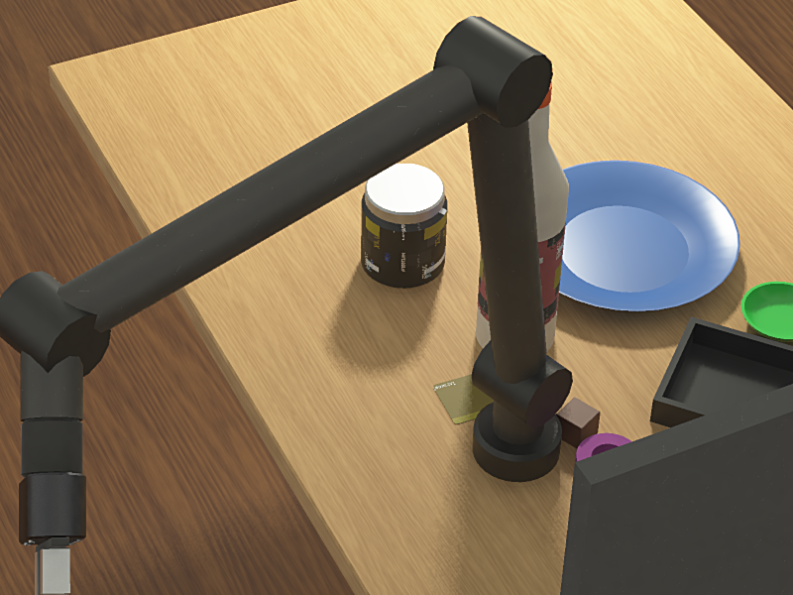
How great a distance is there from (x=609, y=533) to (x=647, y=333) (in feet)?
2.455

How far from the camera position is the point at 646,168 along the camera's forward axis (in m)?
2.181

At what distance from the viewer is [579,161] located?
2224 millimetres

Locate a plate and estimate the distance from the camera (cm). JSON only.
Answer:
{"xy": [643, 237], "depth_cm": 213.1}

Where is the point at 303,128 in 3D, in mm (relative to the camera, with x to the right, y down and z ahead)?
(-99, -180, 2255)

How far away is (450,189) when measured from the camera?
7.171ft

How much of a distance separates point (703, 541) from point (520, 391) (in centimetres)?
47.5

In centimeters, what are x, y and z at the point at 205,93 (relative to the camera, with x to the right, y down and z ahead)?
(-20.7, -22.1, 229.6)

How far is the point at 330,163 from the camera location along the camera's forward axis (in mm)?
1554

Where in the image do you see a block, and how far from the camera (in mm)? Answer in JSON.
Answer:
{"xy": [578, 421], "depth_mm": 1908}

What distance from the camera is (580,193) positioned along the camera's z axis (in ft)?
7.111

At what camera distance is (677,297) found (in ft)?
6.711

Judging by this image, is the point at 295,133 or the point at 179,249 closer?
the point at 179,249

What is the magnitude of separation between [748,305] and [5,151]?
68.74 inches

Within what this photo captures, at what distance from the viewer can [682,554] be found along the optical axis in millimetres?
1357

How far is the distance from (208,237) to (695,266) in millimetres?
690

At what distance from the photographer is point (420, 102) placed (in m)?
1.551

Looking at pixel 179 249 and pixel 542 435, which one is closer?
pixel 179 249

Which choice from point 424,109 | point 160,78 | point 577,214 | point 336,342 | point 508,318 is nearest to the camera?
point 424,109
